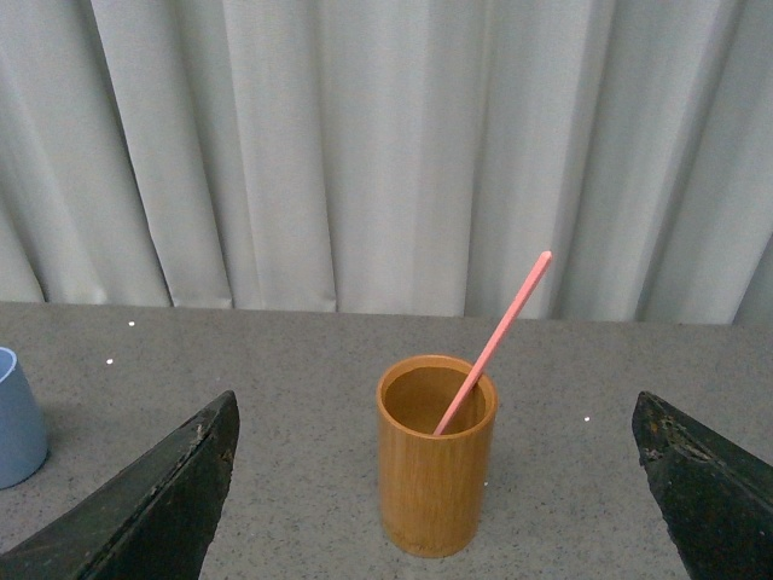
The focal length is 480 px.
(1) gripper to the cup move?? left right up down fwd back
Answer in a sentence.
Solution: To touch the cup, the robot must shift its gripper 0.314 meters to the left, 0.217 meters down and 0.216 meters forward.
(2) gripper to the holder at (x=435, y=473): go left or go right? Answer in a sentence.
Solution: From the hand's current position, the holder is to the right.
(3) In this wrist-cam shot, is the pink chopstick on the left or the right side of the fingers? Answer in a sentence.
Solution: Compared with the jaws, the pink chopstick is off to the right.
(4) How deep is the pink chopstick relative to the fingertips, in the gripper's pointing direction? Answer in a sentence.
Solution: Depth-wise, along the approach, the pink chopstick lies in front of the fingers by 0.192 meters.
(5) Would you say the end effector should go up or down, in its camera view, to point directly at the holder? Answer in a sentence.
Solution: In image space, the end effector points at the holder after moving down.
